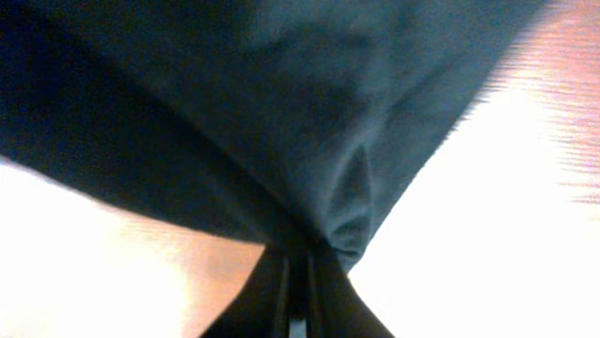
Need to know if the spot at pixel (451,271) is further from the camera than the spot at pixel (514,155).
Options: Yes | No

Yes

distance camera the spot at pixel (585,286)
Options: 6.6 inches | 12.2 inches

6.6 inches

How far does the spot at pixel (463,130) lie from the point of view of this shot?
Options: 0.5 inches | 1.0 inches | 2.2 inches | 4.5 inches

4.5 inches

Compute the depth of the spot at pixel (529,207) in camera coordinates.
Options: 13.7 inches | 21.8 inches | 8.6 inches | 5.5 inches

5.5 inches

